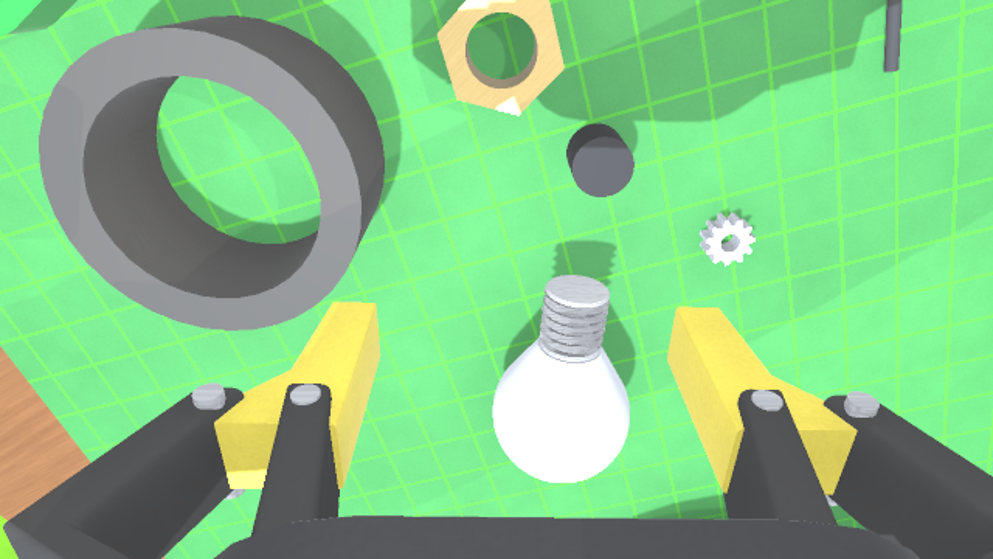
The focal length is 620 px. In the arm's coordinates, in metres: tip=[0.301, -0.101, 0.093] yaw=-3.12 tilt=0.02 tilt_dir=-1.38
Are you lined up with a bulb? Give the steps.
Bulb: at (563, 390)
Where the gripper would land: (512, 159)
Error right in the picture ~ 0.021 m
Error up in the picture ~ -0.076 m
Picture right, in the arm's axes = (cos(yaw), sin(yaw)) = (cos(-3.12), sin(-3.12)) = (-1.000, -0.022)
Picture up, in the arm's axes = (-sin(yaw), cos(yaw)) = (0.022, -1.000)
Move = error right * picture right + error up * picture up = 0.021 * (-1.000, -0.022) + (-0.076) * (0.022, -1.000) = (-0.023, 0.076) m
New position = tip + move = (0.301, -0.101) + (-0.023, 0.076) = (0.278, -0.025) m
Length of the move = sqrt((-0.023)**2 + 0.076**2) = 0.079 m
Lined up (within 0.02 m)? 0.079 >= 0.02, so no
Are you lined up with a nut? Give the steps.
Nut: at (514, 86)
Where the gripper would land: (512, 159)
Error right in the picture ~ 0.000 m
Error up in the picture ~ 0.032 m
Picture right, in the arm's axes = (cos(yaw), sin(yaw)) = (cos(-3.12), sin(-3.12)) = (-1.000, -0.022)
Picture up, in the arm's axes = (-sin(yaw), cos(yaw)) = (0.022, -1.000)
Move = error right * picture right + error up * picture up = 0.000 * (-1.000, -0.022) + 0.032 * (0.022, -1.000) = (0.001, -0.032) m
New position = tip + move = (0.301, -0.101) + (0.001, -0.032) = (0.302, -0.133) m
Length of the move = sqrt(0.001**2 + (-0.032)**2) = 0.032 m
Lined up (within 0.02 m)? 0.032 >= 0.02, so no
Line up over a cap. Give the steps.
Cap: at (599, 160)
Where the gripper would land: (512, 159)
Error right in the picture ~ 0.031 m
Error up in the picture ~ 0.006 m
Picture right, in the arm's axes = (cos(yaw), sin(yaw)) = (cos(-3.12), sin(-3.12)) = (-1.000, -0.022)
Picture up, in the arm's axes = (-sin(yaw), cos(yaw)) = (0.022, -1.000)
Move = error right * picture right + error up * picture up = 0.031 * (-1.000, -0.022) + 0.006 * (0.022, -1.000) = (-0.031, -0.007) m
New position = tip + move = (0.301, -0.101) + (-0.031, -0.007) = (0.270, -0.108) m
Length of the move = sqrt((-0.031)**2 + (-0.007)**2) = 0.032 m
Lined up before moving (within 0.02 m)? 0.032 >= 0.02, so no
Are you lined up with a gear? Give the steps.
Gear: at (731, 246)
Where the gripper would land: (512, 159)
Error right in the picture ~ 0.092 m
Error up in the picture ~ -0.034 m
Picture right, in the arm's axes = (cos(yaw), sin(yaw)) = (cos(-3.12), sin(-3.12)) = (-1.000, -0.022)
Picture up, in the arm's axes = (-sin(yaw), cos(yaw)) = (0.022, -1.000)
Move = error right * picture right + error up * picture up = 0.092 * (-1.000, -0.022) + (-0.034) * (0.022, -1.000) = (-0.093, 0.032) m
New position = tip + move = (0.301, -0.101) + (-0.093, 0.032) = (0.208, -0.069) m
Length of the move = sqrt((-0.093)**2 + 0.032**2) = 0.098 m
Lined up (within 0.02 m)? 0.098 >= 0.02, so no
